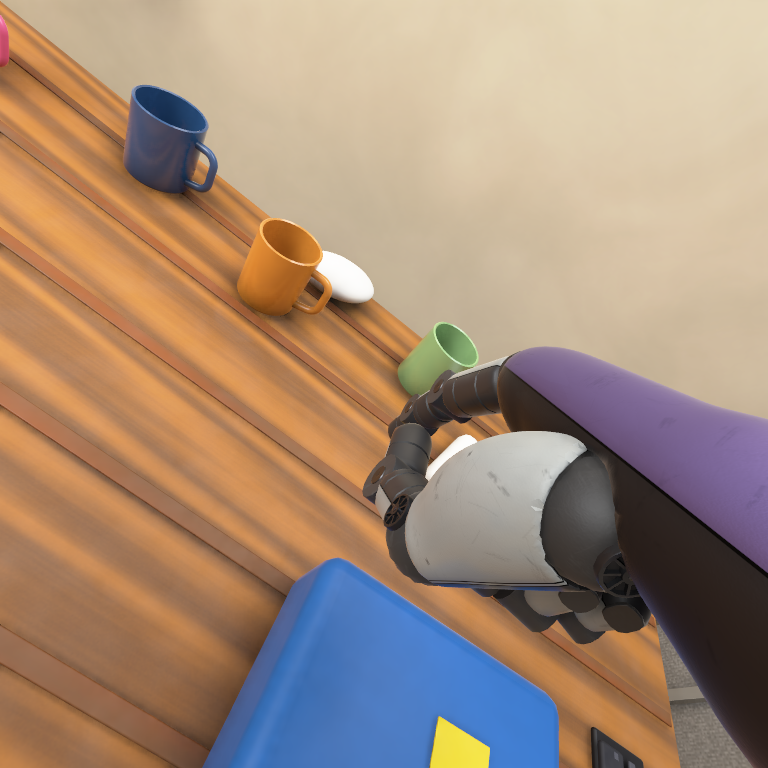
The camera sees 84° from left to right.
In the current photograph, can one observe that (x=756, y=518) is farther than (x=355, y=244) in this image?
No

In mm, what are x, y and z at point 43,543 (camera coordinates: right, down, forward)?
(-256, 120, 321)

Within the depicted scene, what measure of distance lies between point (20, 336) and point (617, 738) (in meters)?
0.78

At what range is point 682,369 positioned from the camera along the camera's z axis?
928mm

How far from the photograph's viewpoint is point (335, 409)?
21.96 inches

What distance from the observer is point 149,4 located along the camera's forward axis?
85.4cm

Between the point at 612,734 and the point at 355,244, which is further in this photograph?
the point at 355,244

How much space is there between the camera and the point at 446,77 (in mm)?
767

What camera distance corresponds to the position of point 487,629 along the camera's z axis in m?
0.49

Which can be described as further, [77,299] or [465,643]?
[77,299]

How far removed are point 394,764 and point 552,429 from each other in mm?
279

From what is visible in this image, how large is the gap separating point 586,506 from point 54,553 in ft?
1.24

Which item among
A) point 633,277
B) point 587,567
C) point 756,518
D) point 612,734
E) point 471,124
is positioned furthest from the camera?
point 633,277

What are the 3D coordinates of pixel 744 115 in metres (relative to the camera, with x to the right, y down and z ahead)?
(0.569, -0.423, 0.672)

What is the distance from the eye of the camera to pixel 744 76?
64.7 centimetres

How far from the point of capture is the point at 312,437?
512 millimetres

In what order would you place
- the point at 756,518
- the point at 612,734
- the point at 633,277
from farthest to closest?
the point at 633,277, the point at 612,734, the point at 756,518

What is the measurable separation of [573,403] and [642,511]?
0.158 feet

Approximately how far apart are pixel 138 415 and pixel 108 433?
0.03 meters

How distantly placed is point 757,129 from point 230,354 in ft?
2.88

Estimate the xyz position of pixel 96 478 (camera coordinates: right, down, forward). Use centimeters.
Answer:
(-24.6, 8.1, 36.4)

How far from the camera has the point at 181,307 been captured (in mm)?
517

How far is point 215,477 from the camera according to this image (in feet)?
1.38
